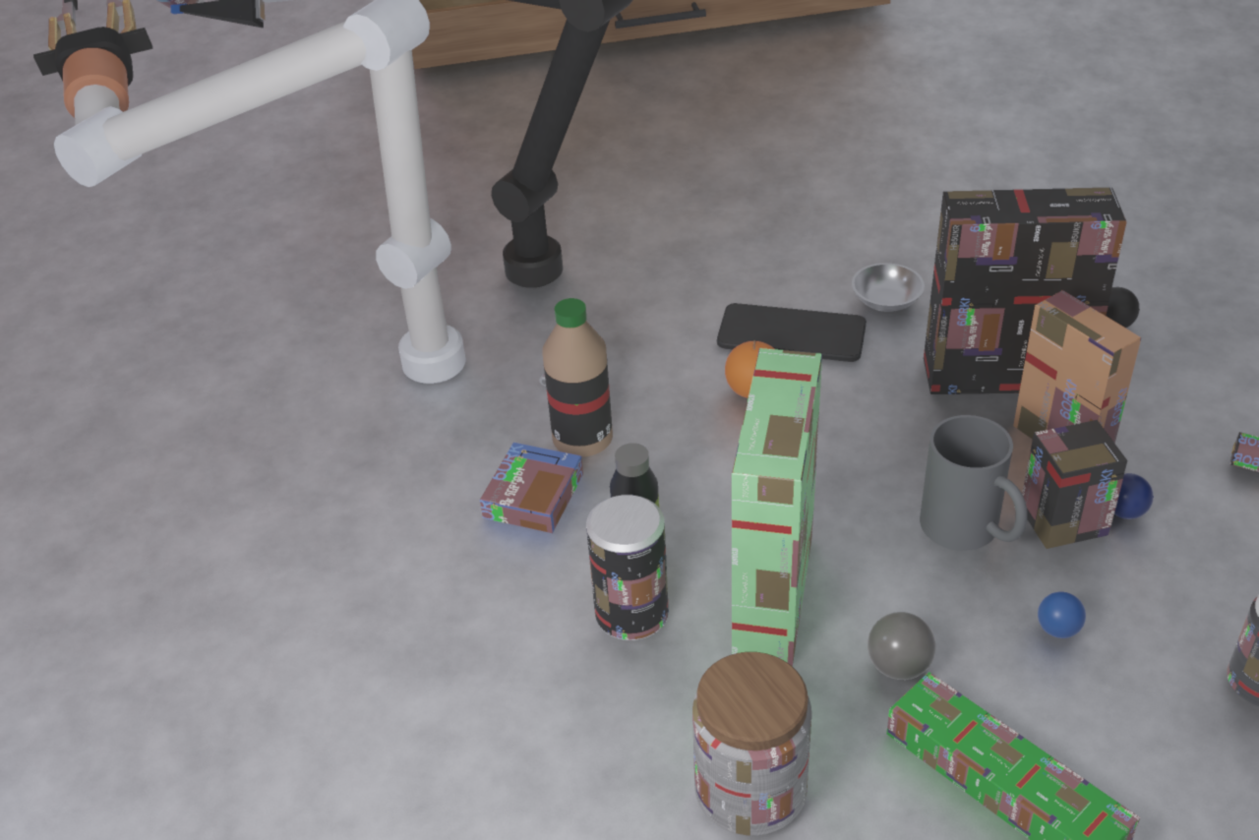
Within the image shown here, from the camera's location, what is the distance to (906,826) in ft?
3.540

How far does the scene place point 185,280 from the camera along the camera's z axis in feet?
5.482

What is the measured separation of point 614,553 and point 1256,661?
521 millimetres

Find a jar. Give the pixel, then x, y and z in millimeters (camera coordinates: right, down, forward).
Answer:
(751, 743), at (88, 231, 999)

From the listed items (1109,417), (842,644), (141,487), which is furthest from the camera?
(141,487)

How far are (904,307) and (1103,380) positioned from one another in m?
0.307

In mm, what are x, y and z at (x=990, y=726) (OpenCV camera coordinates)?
(285, 242, 1101)

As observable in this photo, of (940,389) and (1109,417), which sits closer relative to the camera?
(1109,417)

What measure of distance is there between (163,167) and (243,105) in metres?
0.668

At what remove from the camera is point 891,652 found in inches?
45.24

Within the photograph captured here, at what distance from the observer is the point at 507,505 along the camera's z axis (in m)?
1.325

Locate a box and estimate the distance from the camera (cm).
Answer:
(774, 502), 107.1 cm

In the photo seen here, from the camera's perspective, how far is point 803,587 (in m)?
1.239

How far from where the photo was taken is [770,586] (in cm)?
113.7

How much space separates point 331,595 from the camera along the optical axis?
50.60 inches

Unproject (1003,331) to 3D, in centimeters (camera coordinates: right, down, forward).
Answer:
(37.4, -8.8, 139.4)

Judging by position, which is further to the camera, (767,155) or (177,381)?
(767,155)

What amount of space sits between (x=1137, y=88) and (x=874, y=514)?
2.995 ft

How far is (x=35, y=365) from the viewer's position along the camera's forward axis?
1.563m
